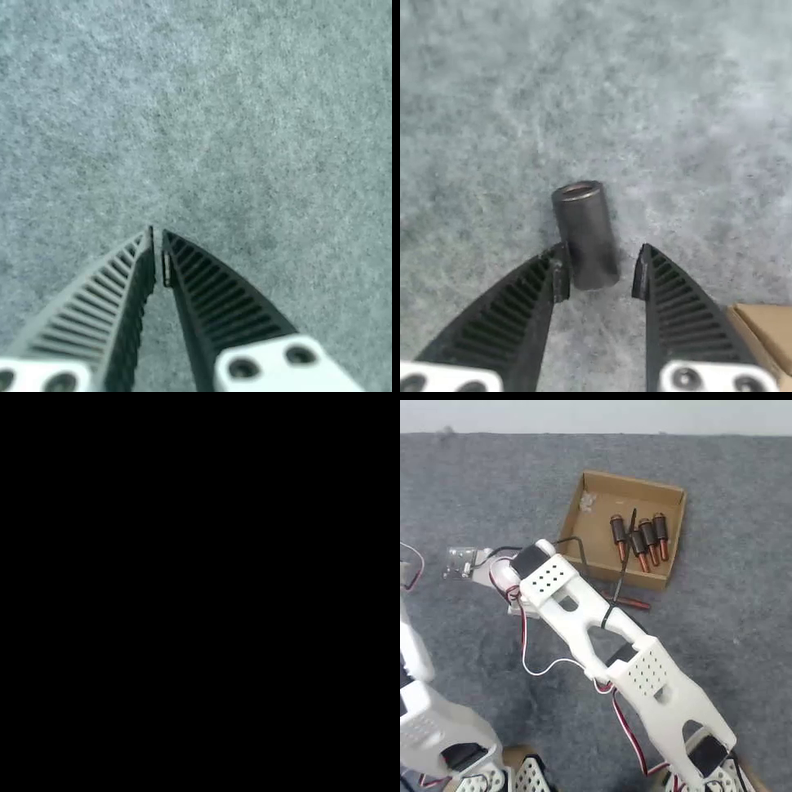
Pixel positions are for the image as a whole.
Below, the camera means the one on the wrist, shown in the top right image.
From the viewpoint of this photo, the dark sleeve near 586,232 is 12 centimeters away.
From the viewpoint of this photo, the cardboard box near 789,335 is 14 centimeters away.
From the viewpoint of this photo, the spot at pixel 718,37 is 13 centimeters away.
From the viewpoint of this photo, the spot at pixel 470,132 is 13 centimeters away.
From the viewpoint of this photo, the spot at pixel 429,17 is 11 centimeters away.
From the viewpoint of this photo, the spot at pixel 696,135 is 14 centimeters away.
